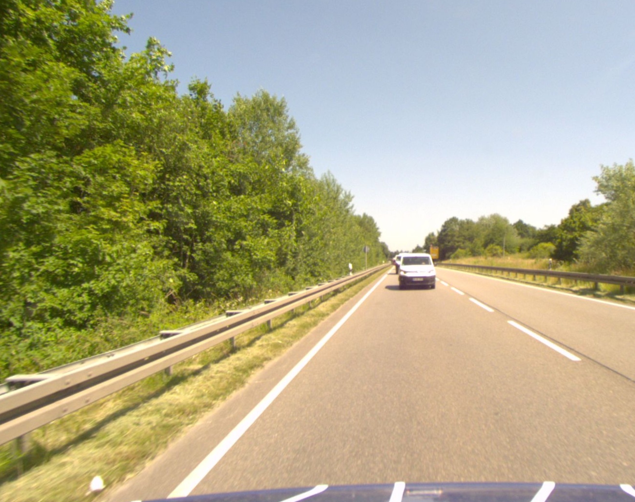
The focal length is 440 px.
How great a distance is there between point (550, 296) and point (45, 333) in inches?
570

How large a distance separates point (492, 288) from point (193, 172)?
13687mm

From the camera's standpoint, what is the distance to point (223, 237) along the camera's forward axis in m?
17.8

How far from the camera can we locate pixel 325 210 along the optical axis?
26.2 meters

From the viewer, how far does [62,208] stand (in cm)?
932

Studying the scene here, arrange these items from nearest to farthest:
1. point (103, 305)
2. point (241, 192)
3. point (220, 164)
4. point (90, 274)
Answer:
point (103, 305) → point (90, 274) → point (220, 164) → point (241, 192)

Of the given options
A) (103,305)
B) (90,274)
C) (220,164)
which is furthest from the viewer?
(220,164)

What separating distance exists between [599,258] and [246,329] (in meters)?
24.3

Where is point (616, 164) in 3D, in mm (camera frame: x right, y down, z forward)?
(15814, -4581, 20822)

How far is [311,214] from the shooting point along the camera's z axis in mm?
25700

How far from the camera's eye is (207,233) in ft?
65.1

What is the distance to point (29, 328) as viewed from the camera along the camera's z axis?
349 inches

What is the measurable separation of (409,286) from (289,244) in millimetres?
5848

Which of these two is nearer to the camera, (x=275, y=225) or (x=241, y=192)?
(x=241, y=192)

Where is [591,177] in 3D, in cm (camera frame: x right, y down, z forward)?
(1465, -395, 2127)

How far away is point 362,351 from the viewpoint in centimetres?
788

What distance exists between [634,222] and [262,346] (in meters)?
20.8

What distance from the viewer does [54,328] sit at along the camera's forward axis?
28.5 ft

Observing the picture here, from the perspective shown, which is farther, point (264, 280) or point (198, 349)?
point (264, 280)

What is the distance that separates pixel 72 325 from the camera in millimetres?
8933

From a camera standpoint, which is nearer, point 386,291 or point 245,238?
point 245,238

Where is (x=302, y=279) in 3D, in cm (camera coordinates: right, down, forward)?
(-48, 142, 2228)

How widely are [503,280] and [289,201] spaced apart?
43.7 ft
